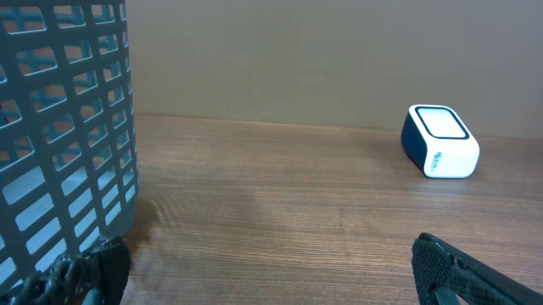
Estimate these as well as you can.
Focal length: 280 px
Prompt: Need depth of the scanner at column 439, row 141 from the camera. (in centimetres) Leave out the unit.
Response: 44.4

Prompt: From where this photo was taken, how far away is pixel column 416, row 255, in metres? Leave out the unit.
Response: 0.091

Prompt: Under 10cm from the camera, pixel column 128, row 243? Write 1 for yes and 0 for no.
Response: 0

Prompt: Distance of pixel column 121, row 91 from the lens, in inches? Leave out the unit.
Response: 10.6

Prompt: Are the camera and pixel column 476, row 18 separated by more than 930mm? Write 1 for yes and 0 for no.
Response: 0

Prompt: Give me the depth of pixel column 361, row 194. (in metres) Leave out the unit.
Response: 0.416

